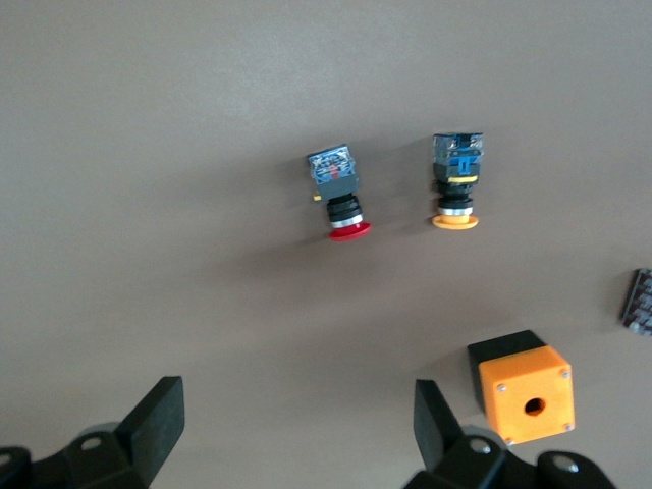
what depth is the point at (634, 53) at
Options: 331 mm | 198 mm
331 mm

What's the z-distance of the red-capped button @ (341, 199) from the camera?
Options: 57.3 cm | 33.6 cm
33.6 cm

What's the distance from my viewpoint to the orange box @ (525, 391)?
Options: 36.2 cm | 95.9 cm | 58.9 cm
36.2 cm

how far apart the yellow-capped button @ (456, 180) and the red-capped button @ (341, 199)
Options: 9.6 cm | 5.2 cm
9.6 cm

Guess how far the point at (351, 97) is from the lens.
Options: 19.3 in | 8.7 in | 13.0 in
13.0 in

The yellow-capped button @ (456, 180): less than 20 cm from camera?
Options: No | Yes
No

